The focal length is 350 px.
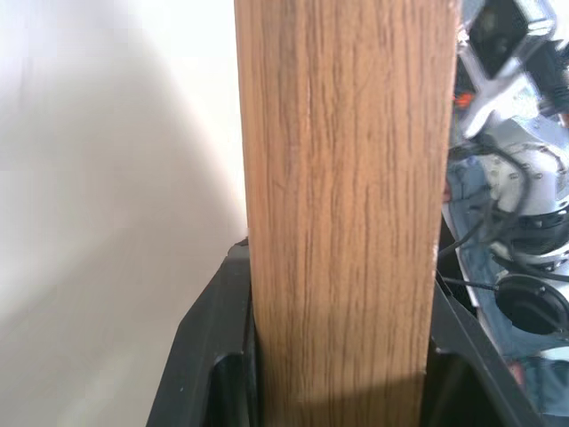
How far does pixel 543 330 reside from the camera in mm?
324

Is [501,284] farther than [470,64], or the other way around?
[501,284]

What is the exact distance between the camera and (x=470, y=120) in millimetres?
238

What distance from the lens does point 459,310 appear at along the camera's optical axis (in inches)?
2.68

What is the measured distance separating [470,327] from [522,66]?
18.8 centimetres

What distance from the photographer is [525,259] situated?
0.997 ft

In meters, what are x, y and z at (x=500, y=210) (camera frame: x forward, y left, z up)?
(0.292, -0.181, 0.004)

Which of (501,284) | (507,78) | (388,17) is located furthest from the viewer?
(501,284)

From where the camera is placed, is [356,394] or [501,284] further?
[501,284]

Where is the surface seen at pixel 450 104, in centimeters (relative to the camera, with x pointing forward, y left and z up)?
(5.3, -2.5, 1.7)

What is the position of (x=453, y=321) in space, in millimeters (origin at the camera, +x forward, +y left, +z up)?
(64, -31, -20)

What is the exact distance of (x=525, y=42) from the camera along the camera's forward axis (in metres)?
0.178

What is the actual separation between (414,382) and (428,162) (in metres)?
0.037

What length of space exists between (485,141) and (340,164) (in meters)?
0.256

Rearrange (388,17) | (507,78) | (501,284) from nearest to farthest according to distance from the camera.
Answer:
(388,17) → (507,78) → (501,284)

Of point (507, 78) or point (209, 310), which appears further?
point (507, 78)

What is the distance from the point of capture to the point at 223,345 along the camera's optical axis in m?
0.058

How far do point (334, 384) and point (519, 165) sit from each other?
26.6 centimetres

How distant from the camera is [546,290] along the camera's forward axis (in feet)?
0.998

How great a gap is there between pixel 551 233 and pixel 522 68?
0.156 metres

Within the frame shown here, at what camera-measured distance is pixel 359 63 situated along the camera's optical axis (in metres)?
0.050

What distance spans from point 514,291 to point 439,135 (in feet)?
1.111

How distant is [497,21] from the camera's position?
0.180m
